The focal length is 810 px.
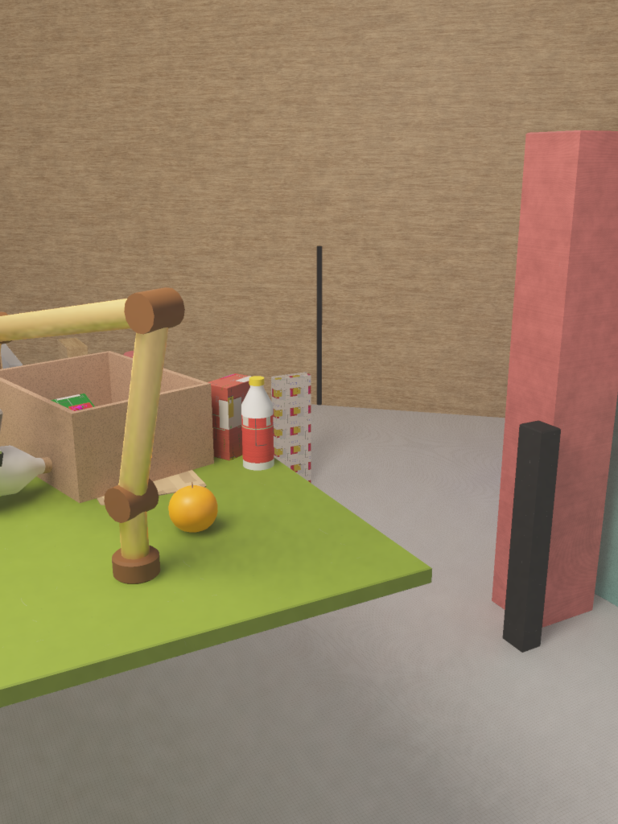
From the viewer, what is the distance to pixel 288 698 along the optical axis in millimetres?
2282

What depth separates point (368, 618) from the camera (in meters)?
2.684

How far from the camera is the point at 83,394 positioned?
5.887 feet

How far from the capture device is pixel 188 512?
131.7cm

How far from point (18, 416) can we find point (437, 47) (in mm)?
3563

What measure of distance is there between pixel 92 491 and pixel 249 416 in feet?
1.091

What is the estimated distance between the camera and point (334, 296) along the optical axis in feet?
15.844

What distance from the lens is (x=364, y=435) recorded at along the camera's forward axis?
4479mm

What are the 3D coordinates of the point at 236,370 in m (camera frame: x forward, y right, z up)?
(5.121, -0.461, 0.263)

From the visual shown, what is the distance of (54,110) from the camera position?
4.921 m

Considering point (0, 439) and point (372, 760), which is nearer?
point (0, 439)

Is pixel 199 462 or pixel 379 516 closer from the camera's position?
pixel 199 462

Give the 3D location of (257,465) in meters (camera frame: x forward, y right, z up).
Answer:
(1.627, -0.103, -0.108)

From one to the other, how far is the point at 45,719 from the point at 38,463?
1.049 metres

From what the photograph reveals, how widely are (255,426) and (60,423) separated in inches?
14.60

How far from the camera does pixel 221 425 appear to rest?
166.9 cm

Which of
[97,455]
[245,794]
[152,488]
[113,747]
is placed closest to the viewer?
[152,488]
